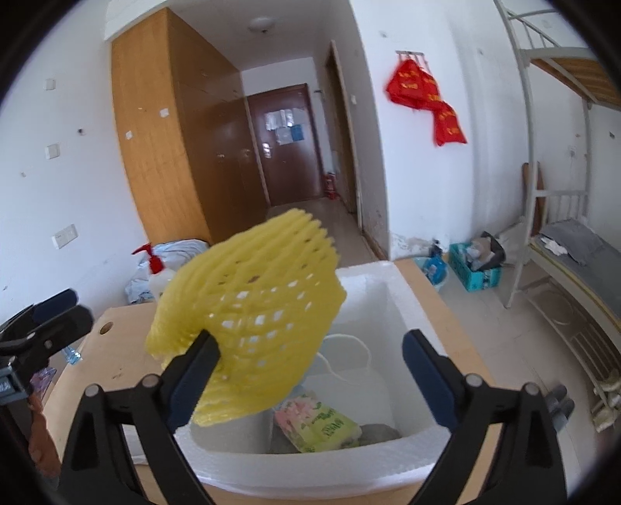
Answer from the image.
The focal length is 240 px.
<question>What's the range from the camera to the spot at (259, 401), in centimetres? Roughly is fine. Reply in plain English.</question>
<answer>The spot at (259, 401) lies at roughly 10 centimetres from the camera.</answer>
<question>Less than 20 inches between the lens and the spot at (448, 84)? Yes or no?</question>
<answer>no</answer>
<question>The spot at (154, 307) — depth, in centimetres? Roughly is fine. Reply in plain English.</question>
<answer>The z-distance from the camera to the spot at (154, 307) is 53 centimetres.</answer>
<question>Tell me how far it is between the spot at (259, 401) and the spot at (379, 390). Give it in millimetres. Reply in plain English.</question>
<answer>Measured in 3D, the distance from the spot at (259, 401) to the spot at (379, 390) is 194 millimetres.</answer>
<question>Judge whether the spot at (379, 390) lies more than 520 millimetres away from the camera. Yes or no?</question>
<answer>no</answer>
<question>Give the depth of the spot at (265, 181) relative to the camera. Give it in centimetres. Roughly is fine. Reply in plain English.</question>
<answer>In this image, the depth of the spot at (265, 181) is roughly 385 centimetres.</answer>
